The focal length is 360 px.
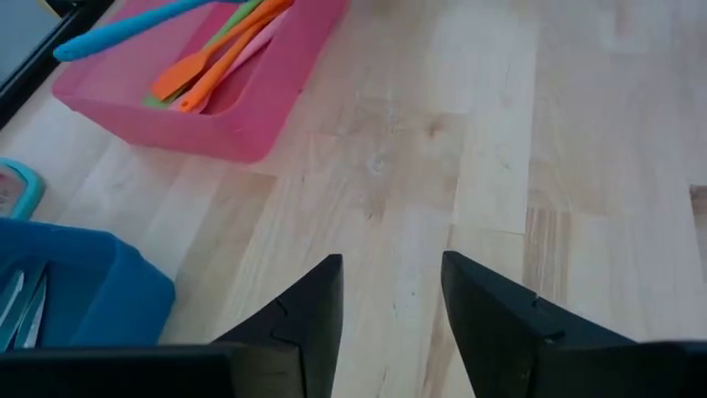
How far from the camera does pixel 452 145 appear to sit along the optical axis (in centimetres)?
27.5

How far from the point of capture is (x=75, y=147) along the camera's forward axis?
359 mm

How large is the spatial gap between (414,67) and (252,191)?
181mm

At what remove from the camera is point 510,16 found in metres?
0.333

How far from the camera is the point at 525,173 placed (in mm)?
252

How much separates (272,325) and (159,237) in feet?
0.864

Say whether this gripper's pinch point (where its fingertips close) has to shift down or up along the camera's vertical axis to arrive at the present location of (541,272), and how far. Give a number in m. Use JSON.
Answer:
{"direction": "down", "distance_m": 0.024}

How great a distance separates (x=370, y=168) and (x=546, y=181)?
0.125m

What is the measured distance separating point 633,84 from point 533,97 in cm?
7.3

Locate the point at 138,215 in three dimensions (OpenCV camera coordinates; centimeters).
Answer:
(-18.4, 1.0, 30.1)

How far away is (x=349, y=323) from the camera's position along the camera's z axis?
225 mm

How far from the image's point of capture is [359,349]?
0.217m

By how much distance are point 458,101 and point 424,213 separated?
0.354 feet

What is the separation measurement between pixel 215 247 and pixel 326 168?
104 millimetres

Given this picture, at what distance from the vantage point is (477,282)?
8.2cm

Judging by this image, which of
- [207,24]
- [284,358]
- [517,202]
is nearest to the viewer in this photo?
[284,358]

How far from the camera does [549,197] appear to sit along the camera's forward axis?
9.45 inches

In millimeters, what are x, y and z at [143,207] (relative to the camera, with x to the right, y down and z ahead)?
(-183, 4, 304)

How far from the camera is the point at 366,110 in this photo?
1.016 feet

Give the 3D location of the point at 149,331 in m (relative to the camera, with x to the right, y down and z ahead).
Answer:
(-0.134, 0.084, 0.231)

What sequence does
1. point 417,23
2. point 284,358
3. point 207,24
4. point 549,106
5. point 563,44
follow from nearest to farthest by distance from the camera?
point 284,358
point 549,106
point 563,44
point 417,23
point 207,24

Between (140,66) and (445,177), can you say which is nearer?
(445,177)

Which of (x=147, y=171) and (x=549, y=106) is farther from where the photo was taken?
(x=147, y=171)

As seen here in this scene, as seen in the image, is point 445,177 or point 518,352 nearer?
point 518,352

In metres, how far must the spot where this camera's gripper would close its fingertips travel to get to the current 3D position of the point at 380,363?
0.126

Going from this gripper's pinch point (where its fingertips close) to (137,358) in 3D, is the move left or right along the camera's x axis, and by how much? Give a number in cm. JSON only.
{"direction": "left", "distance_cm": 3.2}

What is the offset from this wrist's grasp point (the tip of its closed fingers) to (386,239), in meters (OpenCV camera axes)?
(0.010, 0.006, 0.138)
